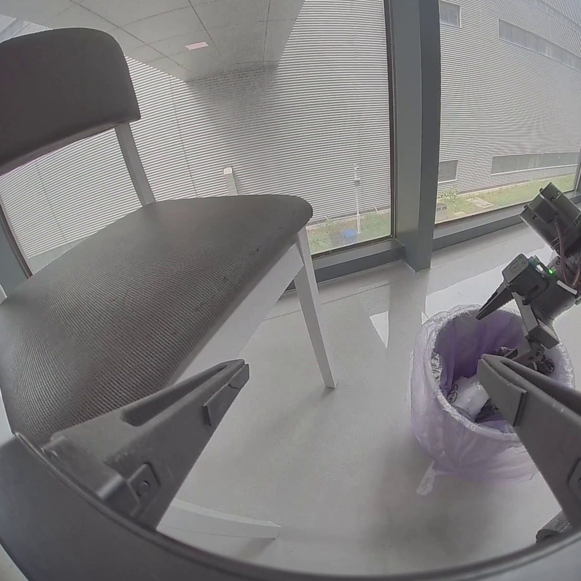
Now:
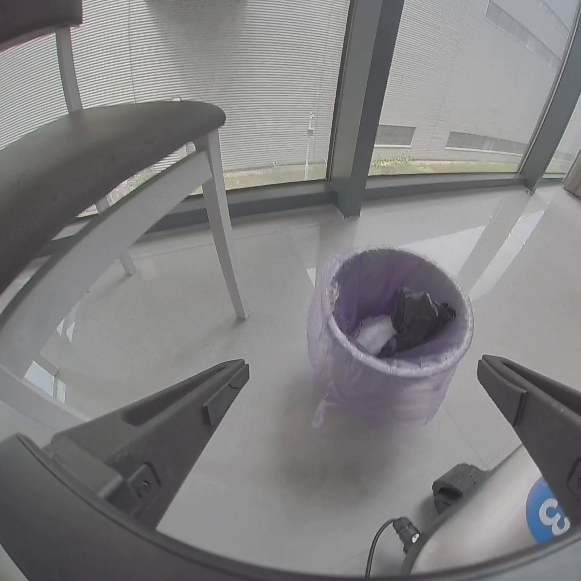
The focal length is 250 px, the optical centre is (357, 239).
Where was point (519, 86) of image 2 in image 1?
[558, 102]
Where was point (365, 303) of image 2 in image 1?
[459, 364]
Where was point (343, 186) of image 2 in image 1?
[410, 241]
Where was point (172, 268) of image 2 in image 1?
[254, 340]
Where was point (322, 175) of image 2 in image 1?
[386, 231]
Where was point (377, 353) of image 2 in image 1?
[477, 414]
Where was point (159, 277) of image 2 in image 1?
[241, 350]
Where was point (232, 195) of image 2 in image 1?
hidden
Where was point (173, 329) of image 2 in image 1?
[262, 402]
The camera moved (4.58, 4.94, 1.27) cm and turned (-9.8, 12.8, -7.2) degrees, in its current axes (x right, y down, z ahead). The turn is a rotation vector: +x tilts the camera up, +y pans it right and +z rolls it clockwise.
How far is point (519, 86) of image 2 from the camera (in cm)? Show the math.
In image 1: (558, 102)
Lens distortion: too large to triangulate
Estimated depth ≈ 105.1 cm
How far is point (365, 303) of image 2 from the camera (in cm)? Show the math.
In image 1: (459, 364)
Lens distortion: too large to triangulate
Estimated depth ≈ 44.4 cm
